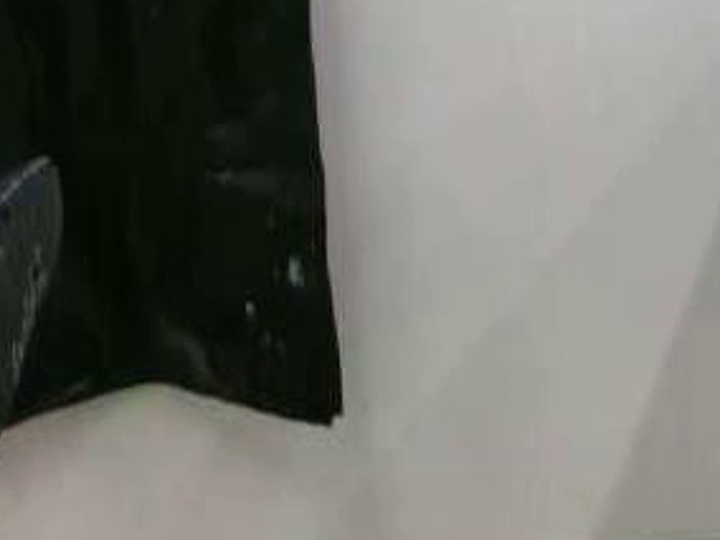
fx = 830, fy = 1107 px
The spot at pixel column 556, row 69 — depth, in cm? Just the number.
53.7

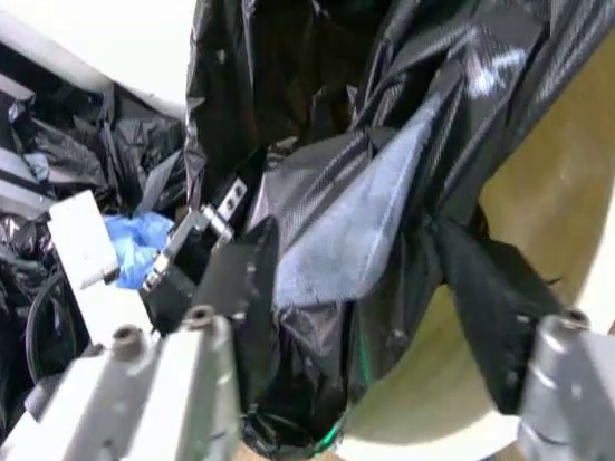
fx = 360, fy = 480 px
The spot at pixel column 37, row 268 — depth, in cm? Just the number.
83.7

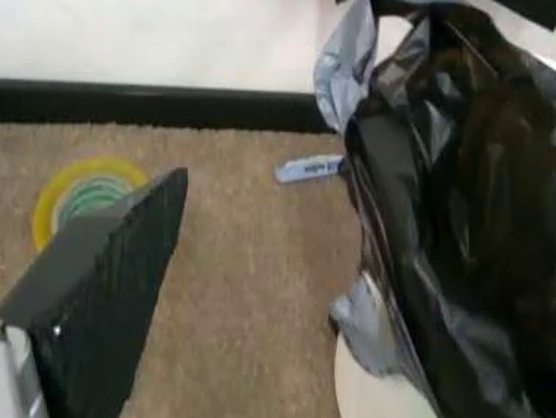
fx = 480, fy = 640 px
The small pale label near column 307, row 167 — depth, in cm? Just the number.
65.8

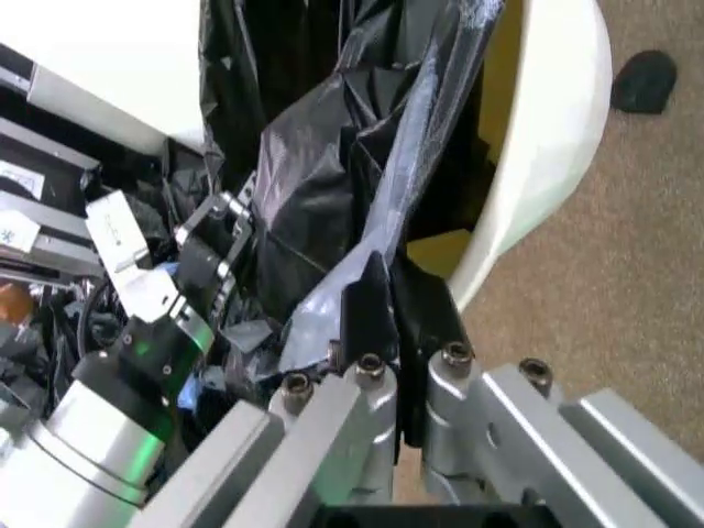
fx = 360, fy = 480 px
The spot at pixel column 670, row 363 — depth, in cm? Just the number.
37.3

